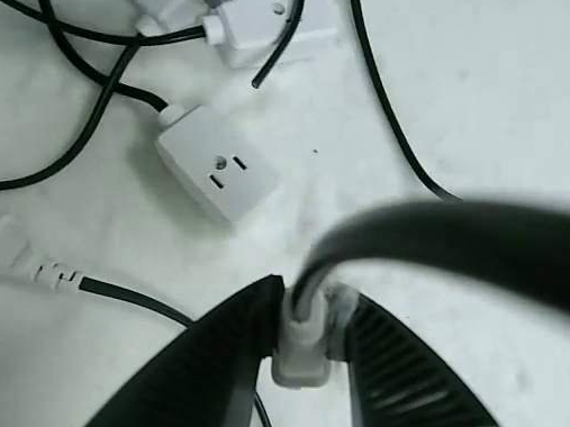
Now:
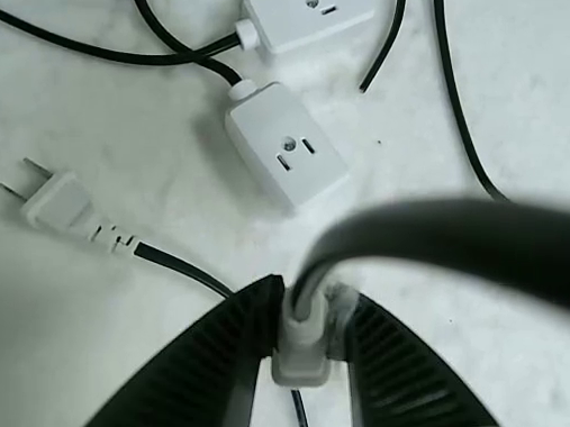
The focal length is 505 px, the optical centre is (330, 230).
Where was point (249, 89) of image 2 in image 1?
[176, 113]
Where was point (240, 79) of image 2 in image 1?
[166, 104]
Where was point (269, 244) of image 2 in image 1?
[215, 263]
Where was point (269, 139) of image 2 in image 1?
[200, 160]
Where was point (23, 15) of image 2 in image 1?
out of view
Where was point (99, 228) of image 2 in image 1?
[40, 267]
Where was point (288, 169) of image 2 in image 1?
[221, 187]
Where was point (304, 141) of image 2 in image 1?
[234, 158]
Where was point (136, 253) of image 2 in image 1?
[81, 287]
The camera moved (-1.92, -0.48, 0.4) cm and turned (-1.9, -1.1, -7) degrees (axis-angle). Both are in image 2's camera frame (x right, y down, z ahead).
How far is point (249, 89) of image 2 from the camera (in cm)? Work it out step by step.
Same point in image 1: (176, 113)
Lens distortion: small
Without the rotation = (176, 113) rotated by (1.9, 1.1, 7) degrees = (202, 78)
Shift in x = 202 - 249 = -47 px
Pixels from centre = 202 - 330 = -128 px
Depth = (focal length * move right - pixels from centre * move ahead) / shift = (505 * (-1.92) - (-128) * 0.4) / (-47) = (-969.6 - (-51.2)) / (-47) = -918.4 / (-47) = 19.5 cm
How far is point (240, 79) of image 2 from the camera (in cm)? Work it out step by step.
Same point in image 1: (166, 104)
Lens distortion: small
Without the rotation = (166, 104) rotated by (1.9, 1.1, 7) degrees = (193, 68)
Shift in x = 193 - 240 = -47 px
Pixels from centre = 193 - 330 = -137 px
Depth = (focal length * move right - pixels from centre * move ahead) / shift = (505 * (-1.92) - (-137) * 0.4) / (-47) = (-969.6 - (-54.8)) / (-47) = -914.8 / (-47) = 19.5 cm
